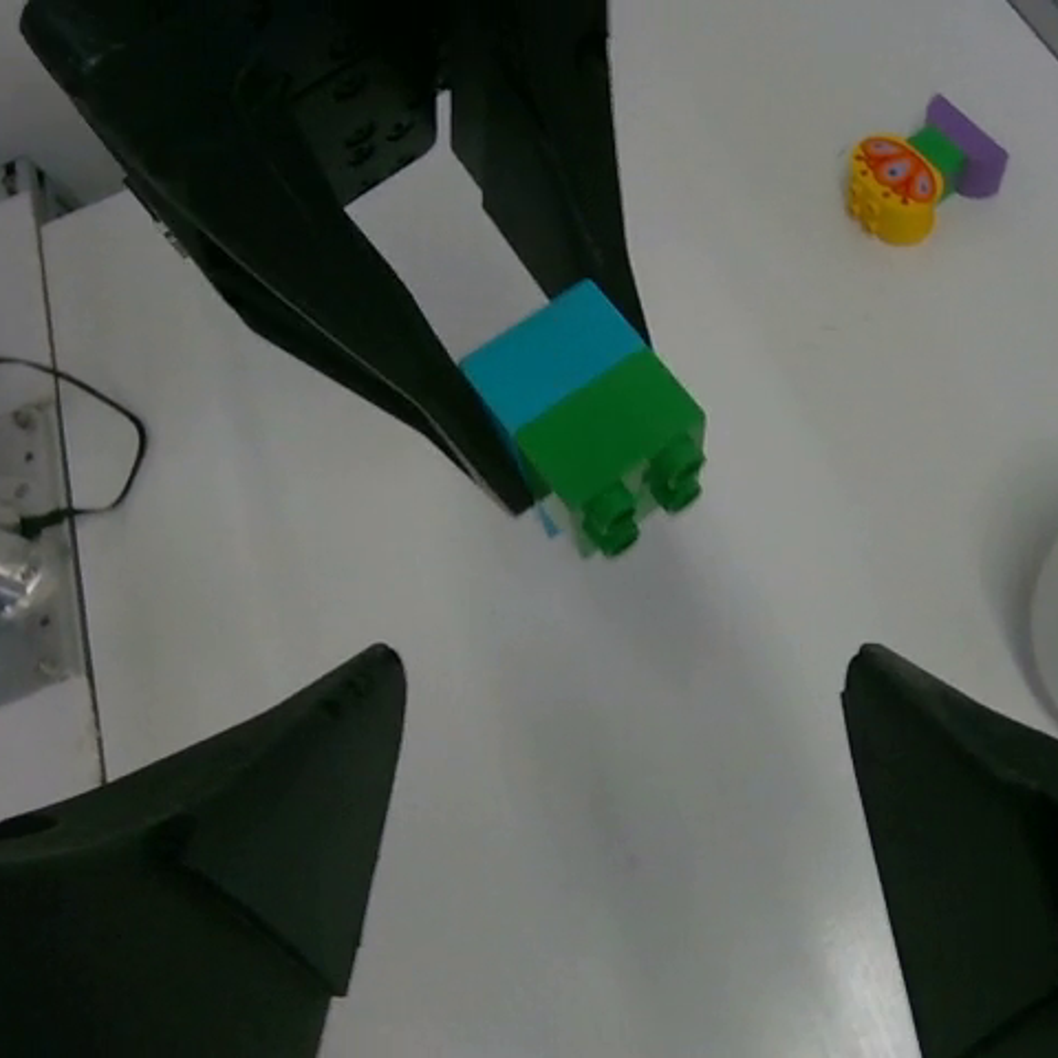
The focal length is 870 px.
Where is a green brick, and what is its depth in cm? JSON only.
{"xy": [616, 450], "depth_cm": 16.2}
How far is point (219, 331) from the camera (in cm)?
57.9
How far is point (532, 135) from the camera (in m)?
0.156
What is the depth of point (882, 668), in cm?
13.1
